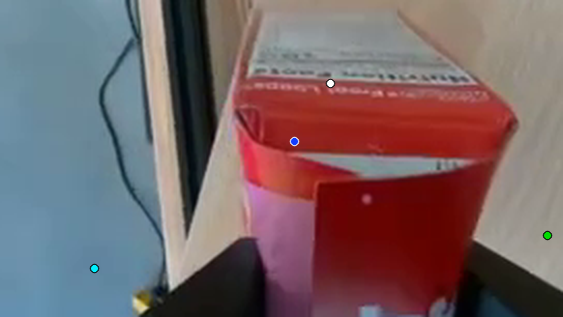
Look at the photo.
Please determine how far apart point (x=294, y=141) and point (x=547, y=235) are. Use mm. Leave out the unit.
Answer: 171
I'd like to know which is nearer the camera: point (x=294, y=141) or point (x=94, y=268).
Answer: point (x=294, y=141)
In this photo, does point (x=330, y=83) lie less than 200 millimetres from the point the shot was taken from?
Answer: Yes
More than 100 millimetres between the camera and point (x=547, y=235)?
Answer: Yes
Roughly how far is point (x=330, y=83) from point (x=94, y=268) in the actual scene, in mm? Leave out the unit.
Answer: 1514
